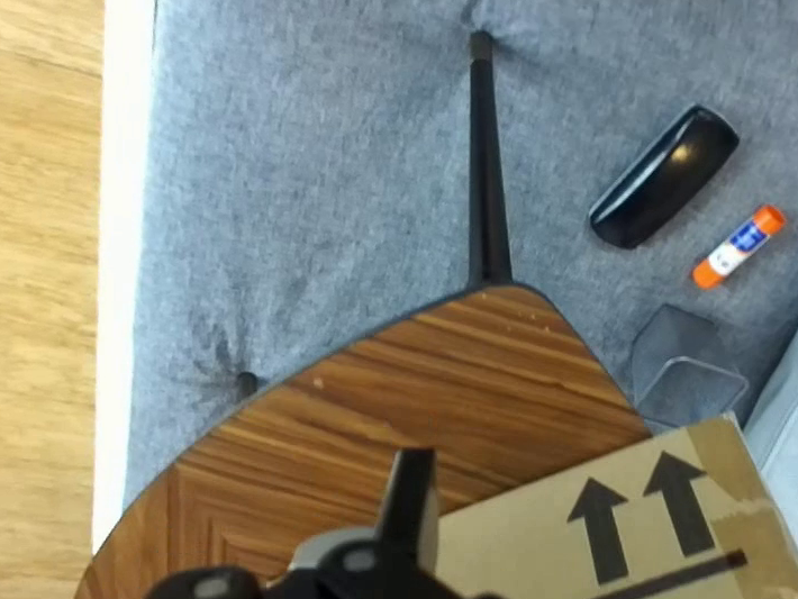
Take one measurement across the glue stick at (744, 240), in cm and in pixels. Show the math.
Actual span ≈ 10.8 cm
Endpoints: (696, 284), (779, 210)
Apparent span = √((779 − 696)² + (284 − 210)²) = 111 px
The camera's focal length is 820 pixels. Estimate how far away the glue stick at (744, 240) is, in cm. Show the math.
Depth = focal length × actual span ÷ apparent span = 820 × 10.8 ÷ 111 = 79.8 cm
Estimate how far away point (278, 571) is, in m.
0.39
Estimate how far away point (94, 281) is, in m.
1.31
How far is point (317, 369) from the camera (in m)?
0.33
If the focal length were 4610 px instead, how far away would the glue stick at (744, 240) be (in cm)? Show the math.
Depth = focal length × actual span ÷ apparent span = 4610 × 10.8 ÷ 111 = 448.5 cm
